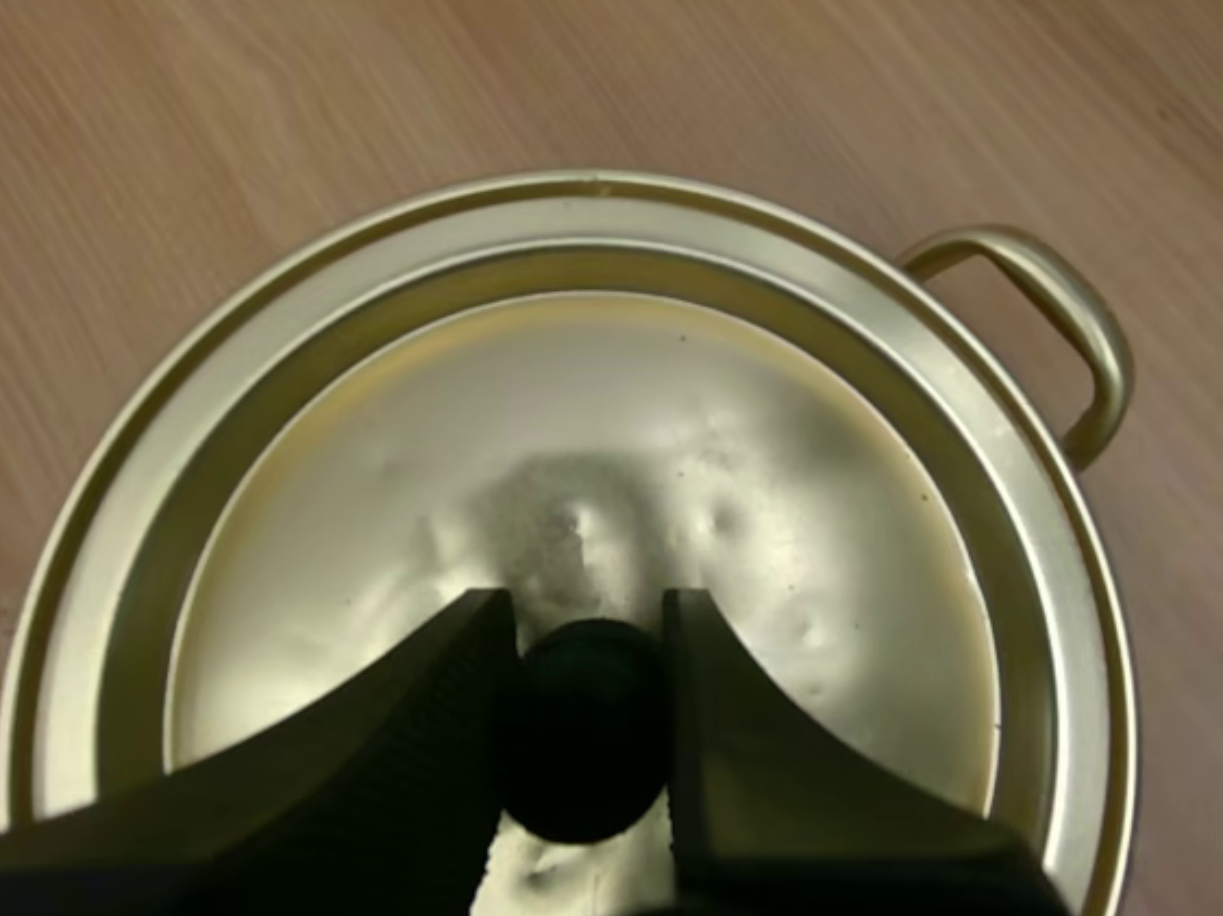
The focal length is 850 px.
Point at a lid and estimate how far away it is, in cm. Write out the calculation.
Pixel: (584, 390)
Edge pixels: (84, 477), (1109, 573)
Apparent size = √((1109 - 84)² + (573 - 477)²) = 1029 px
Physical size ≈ 17.8 cm
Depth = focal length · physical size / apparent size = 850 · 17.8 / 1029 = 14.7 cm
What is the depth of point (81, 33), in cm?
26.8
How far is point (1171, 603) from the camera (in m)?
0.23
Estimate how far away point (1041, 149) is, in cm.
26.6
